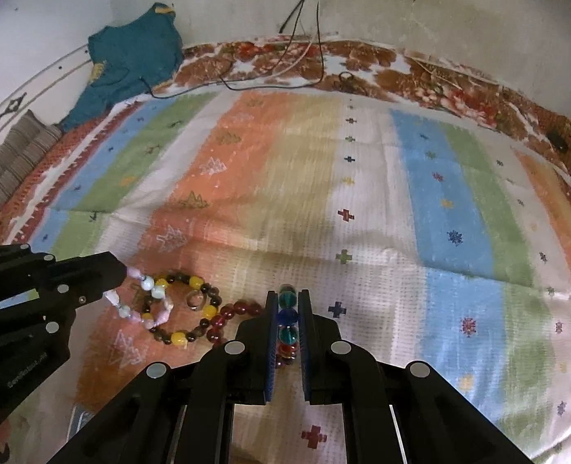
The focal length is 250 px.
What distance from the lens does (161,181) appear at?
0.33 m

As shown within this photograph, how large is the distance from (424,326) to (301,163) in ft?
0.83

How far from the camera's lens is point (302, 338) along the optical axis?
0.09 meters

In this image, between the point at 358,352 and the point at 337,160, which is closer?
the point at 358,352

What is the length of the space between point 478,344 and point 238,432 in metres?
0.24

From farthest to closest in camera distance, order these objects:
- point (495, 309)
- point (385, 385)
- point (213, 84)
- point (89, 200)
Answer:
point (213, 84) → point (89, 200) → point (495, 309) → point (385, 385)

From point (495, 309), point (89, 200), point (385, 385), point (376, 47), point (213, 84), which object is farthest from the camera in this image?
point (376, 47)

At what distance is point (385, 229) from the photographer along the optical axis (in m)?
0.27

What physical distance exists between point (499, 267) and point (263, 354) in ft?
1.02

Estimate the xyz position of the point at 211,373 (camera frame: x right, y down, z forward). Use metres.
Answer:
(-0.022, 0.041, 0.064)

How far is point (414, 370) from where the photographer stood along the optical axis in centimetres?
6.1

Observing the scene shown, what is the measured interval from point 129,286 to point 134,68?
75.8cm

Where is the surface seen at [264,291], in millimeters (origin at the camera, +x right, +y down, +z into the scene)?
(-20, 55, 230)

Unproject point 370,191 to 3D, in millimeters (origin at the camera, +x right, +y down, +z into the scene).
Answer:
(107, -51, 303)

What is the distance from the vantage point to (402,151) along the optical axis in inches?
14.24

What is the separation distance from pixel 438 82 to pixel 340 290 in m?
0.69

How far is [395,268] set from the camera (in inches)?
9.06

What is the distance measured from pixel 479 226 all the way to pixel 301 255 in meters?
0.25

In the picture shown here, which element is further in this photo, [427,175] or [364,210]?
[427,175]

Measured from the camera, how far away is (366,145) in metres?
0.37

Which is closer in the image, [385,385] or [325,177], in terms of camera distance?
[385,385]

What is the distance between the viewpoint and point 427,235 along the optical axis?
260 millimetres

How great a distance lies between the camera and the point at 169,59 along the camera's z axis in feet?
2.08
